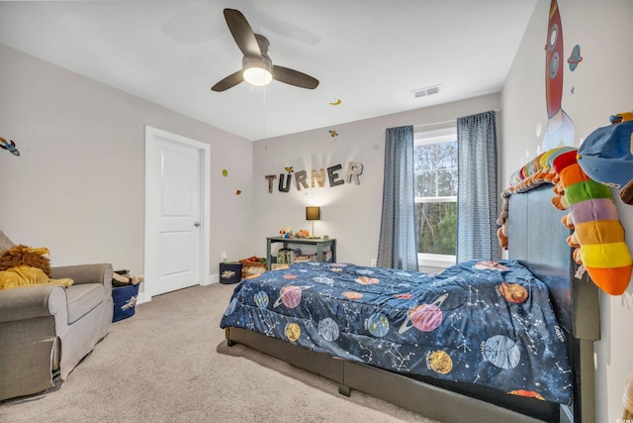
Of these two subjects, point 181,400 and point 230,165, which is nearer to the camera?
point 181,400

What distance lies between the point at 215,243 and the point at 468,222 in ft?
12.0

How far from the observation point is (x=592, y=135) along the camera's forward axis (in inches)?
29.1

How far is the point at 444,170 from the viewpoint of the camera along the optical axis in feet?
11.2

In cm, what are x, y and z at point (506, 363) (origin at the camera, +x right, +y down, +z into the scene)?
(87, 69, 116)

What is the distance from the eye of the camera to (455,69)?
251cm

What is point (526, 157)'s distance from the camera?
201 centimetres

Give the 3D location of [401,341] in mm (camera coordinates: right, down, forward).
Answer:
(458, 701, 1373)

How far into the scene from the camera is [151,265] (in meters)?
3.29

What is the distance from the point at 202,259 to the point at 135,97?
2348 millimetres

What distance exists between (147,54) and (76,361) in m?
2.52

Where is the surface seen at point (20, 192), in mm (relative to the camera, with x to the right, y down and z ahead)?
(-2672, -169, 2289)

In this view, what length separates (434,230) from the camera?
3.45 metres

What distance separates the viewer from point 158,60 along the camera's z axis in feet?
7.83

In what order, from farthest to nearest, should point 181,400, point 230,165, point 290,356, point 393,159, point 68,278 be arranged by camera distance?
point 230,165, point 393,159, point 68,278, point 290,356, point 181,400

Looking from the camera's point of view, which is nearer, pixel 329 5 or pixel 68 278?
pixel 329 5

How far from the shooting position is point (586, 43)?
3.72 ft

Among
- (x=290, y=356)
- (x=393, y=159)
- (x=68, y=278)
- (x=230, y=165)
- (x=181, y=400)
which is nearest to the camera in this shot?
(x=181, y=400)

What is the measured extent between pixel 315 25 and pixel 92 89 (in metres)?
2.56

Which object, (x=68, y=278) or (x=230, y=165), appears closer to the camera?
(x=68, y=278)

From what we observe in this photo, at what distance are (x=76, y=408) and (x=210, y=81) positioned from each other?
2.85 meters

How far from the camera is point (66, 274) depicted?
2.19 m

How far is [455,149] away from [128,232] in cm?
426
